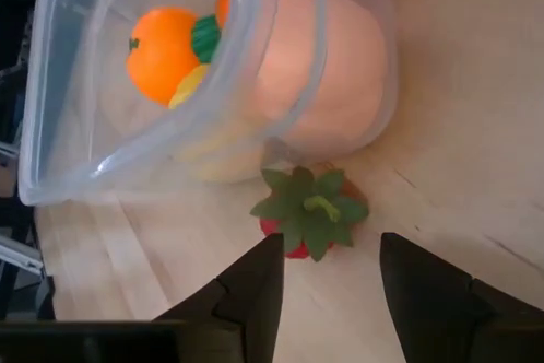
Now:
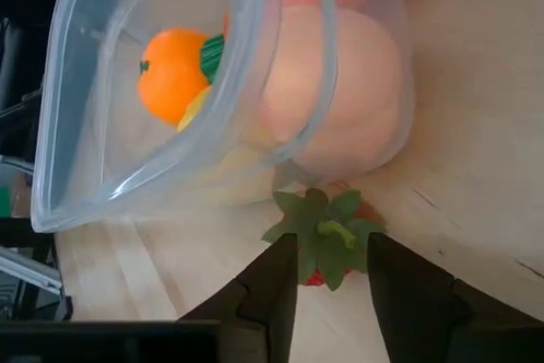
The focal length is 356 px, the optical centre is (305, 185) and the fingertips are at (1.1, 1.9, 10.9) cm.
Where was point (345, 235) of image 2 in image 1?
[329, 209]
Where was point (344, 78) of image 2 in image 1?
[333, 61]
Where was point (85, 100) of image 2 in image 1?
[69, 76]
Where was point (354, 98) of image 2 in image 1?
[341, 79]
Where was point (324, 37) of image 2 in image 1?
[316, 21]
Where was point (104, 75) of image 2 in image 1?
[91, 52]
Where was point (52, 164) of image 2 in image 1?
[40, 139]
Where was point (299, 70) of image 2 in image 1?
[291, 52]
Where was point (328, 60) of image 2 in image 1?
[318, 44]
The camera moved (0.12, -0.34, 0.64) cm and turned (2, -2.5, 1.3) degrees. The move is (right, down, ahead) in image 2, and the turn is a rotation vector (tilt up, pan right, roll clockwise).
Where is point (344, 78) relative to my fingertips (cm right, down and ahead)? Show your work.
In image 1: (333, 61)
Lens distortion: small
Corrected for the turn = (333, 61) rotated by (-2, 2.5, -1.3) degrees = (346, 74)
Disparity in y = 74 - 78 = -4 px, too small to triangulate
Depth by eye ≈ 9.7 cm
Right of the camera = (x - centre x) × depth / focal length = (344 - 305) × 9.7 / 356 = 1.1 cm
Down from the camera = (y - centre y) × depth / focal length = (78 - 185) × 9.7 / 356 = -2.9 cm
Offset = (right, down, depth) - fingertips = (1.1, -2.9, 9.7) - (1.1, 1.9, 10.9) = (0.0, -4.8, -1.2) cm
Between the fingers? no
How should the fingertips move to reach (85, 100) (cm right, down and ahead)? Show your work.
In image 1: (69, 76)
Lens distortion: small
Corrected for the turn = (69, 76) rotated by (-2, 2.5, -1.3) degrees = (91, 97)
Disparity in x = 91 - 85 = 6 px, too small to triangulate
Depth by eye ≈ 19.9 cm
Right of the camera = (x - centre x) × depth / focal length = (85 - 305) × 19.9 / 356 = -12.3 cm
Down from the camera = (y - centre y) × depth / focal length = (100 - 185) × 19.9 / 356 = -4.8 cm
Offset = (right, down, depth) - fingertips = (-12.3, -4.8, 19.9) - (1.1, 1.9, 10.9) = (-13.4, -6.7, 9.0) cm
Between the fingers? no
